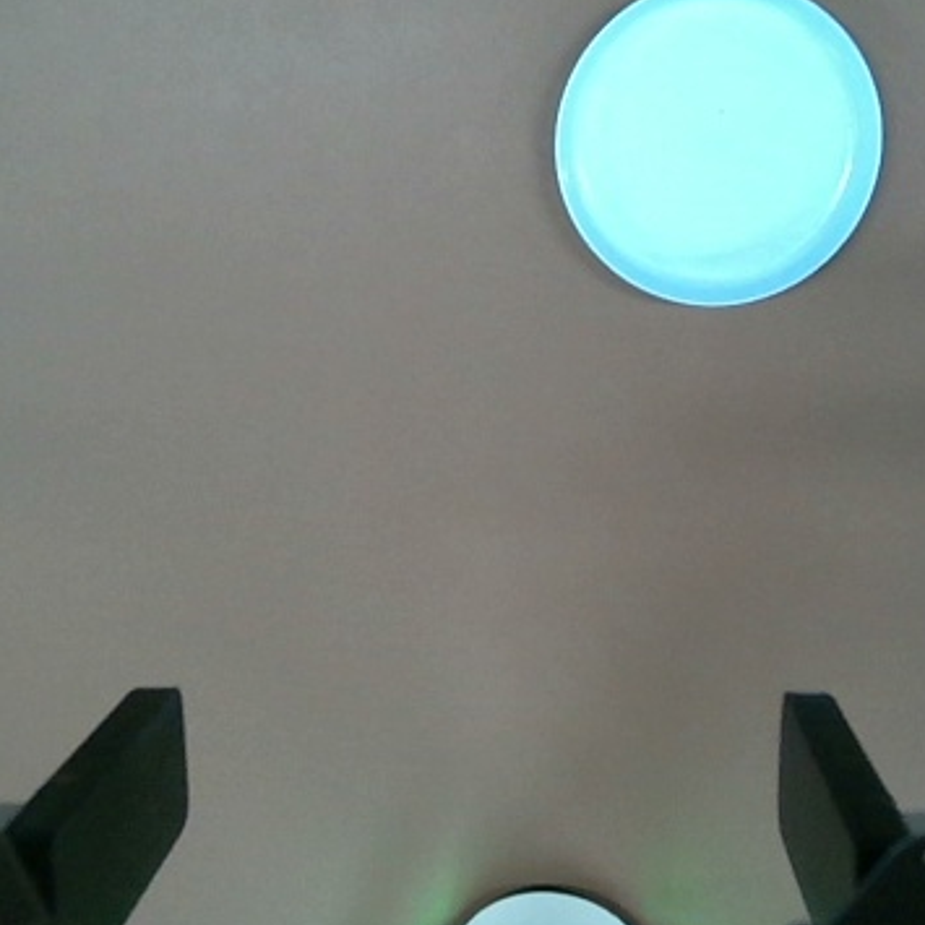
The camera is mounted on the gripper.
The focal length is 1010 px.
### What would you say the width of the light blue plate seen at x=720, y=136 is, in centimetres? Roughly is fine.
18 centimetres

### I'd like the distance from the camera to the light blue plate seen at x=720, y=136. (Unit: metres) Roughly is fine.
0.59 metres

